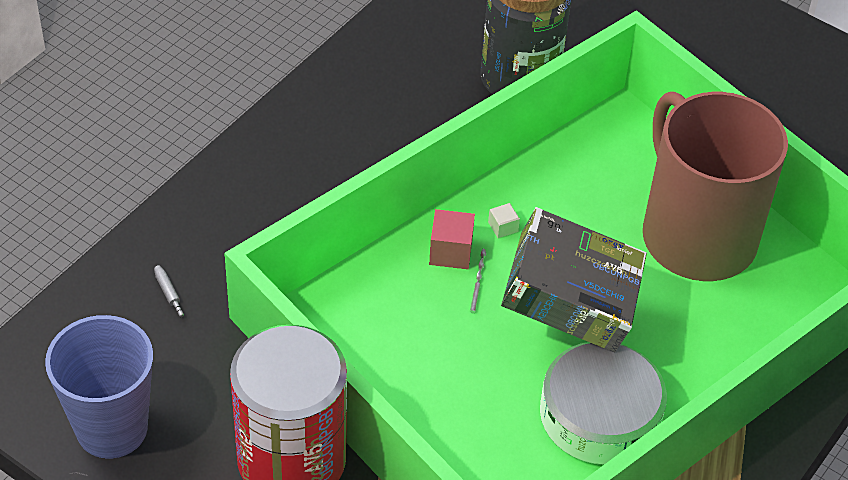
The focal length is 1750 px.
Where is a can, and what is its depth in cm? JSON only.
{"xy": [289, 405], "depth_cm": 109.0}
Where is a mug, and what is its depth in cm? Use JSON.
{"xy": [701, 206], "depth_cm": 124.2}
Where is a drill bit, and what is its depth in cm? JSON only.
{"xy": [477, 283], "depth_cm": 128.8}
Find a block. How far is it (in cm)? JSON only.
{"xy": [503, 220], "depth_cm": 131.1}
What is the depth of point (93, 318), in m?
1.159
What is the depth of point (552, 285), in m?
1.194
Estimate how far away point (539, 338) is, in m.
1.264
